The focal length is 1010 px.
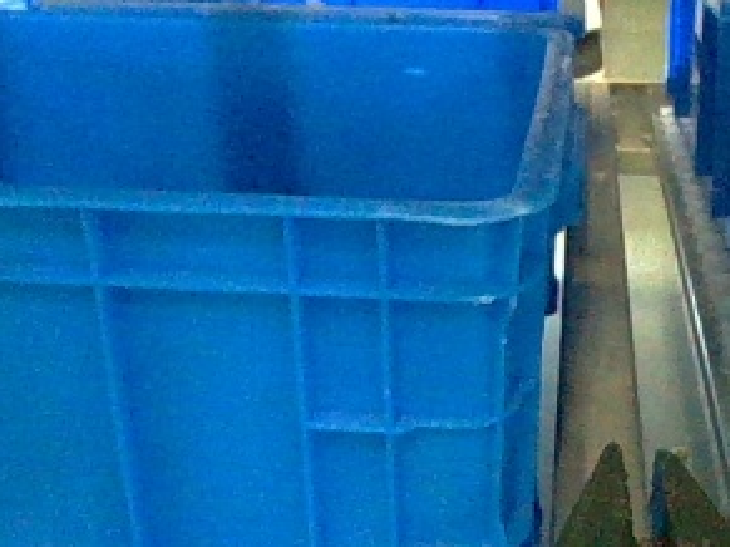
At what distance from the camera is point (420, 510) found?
1.151ft

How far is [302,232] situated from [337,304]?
27 millimetres

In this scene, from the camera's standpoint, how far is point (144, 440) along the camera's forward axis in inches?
14.08

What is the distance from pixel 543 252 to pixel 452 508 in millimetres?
97

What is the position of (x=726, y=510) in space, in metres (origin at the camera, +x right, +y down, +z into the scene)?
(0.180, 0.120, 0.487)

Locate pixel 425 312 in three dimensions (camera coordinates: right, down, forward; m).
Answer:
(0.019, 0.012, 0.317)

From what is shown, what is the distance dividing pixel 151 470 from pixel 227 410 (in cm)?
3.9

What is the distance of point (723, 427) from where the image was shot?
0.52 metres

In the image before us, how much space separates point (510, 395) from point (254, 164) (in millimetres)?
361

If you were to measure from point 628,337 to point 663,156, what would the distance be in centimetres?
45.1

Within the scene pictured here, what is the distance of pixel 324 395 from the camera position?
0.34 metres

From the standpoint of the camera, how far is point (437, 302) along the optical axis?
31.3cm

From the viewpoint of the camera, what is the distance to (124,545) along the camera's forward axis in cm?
38.1

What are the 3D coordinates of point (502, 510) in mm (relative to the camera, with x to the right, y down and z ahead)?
(49, 84, 354)

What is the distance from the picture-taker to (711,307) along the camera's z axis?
24.47 inches

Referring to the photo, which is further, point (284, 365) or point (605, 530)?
point (284, 365)

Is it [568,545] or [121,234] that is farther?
[121,234]

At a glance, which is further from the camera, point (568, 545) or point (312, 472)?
point (312, 472)

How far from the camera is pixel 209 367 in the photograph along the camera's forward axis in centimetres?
34.0

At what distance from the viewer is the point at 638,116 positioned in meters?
1.04

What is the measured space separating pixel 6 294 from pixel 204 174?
1.105ft
